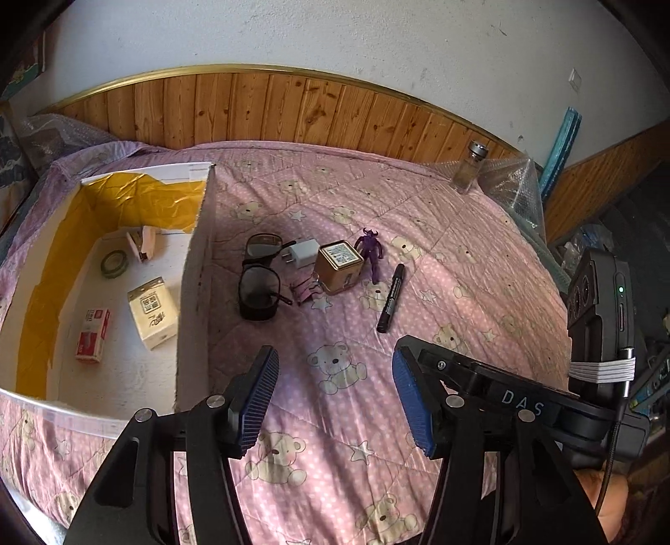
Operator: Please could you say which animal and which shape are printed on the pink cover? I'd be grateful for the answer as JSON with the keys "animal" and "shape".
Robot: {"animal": "teddy bear", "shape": "star"}
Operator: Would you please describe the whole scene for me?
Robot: A large open white box with a few small items inside stands on the left of a pink cover, with glasses, a small brown box, a purple figurine and a black pen lying to its right. Two black gripper arms with blue pads reach in from the bottom of the view. Behind the cover are wooden panelling and a pale wall, with a glass bottle and some clear plastic near the back right.
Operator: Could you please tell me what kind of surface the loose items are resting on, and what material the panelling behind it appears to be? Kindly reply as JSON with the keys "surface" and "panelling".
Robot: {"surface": "fabric bedspread", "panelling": "wood"}
Operator: Identify the one closer to the camera: the point at (339, 267) or the cardboard box at (194, 268). Answer in a sentence.
Robot: Between the cardboard box at (194, 268) and the point at (339, 267), the nearer to the camera turns out to be the cardboard box.
